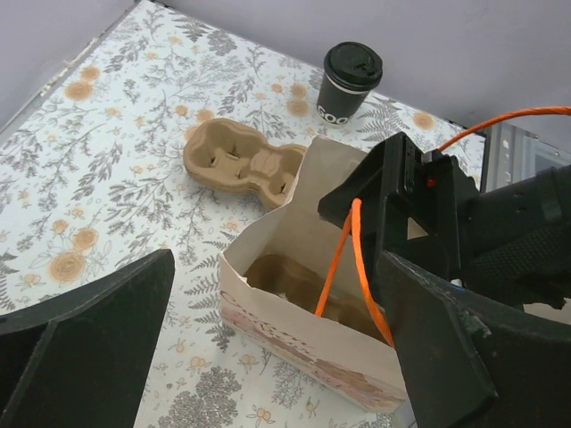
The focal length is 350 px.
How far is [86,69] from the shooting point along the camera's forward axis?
0.570 meters

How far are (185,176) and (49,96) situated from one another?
254 mm

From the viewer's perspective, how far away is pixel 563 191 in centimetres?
14.9

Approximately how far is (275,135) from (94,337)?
517 millimetres

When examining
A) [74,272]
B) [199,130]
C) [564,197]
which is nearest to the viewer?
[564,197]

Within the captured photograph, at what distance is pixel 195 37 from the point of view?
644mm

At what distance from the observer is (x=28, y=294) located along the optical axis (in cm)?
41.4

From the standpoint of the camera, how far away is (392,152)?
0.642 feet

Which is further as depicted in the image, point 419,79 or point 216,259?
point 419,79

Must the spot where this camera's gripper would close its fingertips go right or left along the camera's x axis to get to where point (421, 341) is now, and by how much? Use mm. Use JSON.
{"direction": "right", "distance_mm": 45}

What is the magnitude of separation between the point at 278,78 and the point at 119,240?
39.2 cm

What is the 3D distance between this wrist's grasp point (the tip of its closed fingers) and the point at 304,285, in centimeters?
29.8

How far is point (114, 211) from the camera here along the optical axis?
47.6 cm

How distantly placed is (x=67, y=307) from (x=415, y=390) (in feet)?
0.341

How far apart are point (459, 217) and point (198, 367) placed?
13.75 inches

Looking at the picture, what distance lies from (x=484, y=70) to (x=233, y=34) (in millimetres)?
460

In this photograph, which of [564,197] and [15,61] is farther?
[15,61]

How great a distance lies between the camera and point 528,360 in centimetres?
6.1

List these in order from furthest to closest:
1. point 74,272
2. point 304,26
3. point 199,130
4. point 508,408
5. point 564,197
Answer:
1. point 304,26
2. point 199,130
3. point 74,272
4. point 564,197
5. point 508,408

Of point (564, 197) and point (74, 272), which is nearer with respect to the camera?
point (564, 197)

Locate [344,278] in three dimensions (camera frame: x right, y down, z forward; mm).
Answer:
(79, 73, 416)

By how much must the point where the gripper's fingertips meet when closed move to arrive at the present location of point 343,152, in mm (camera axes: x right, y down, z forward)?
(48, -65, 101)

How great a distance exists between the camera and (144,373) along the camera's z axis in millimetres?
120

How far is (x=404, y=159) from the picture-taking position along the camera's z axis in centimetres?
19.2

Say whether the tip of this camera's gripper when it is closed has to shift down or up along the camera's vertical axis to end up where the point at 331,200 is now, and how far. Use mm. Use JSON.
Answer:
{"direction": "up", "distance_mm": 30}

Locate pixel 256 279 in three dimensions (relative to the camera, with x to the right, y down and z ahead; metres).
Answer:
(-0.027, 0.076, 0.427)

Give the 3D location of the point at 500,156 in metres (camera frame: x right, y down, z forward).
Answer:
(0.412, -0.113, 0.644)
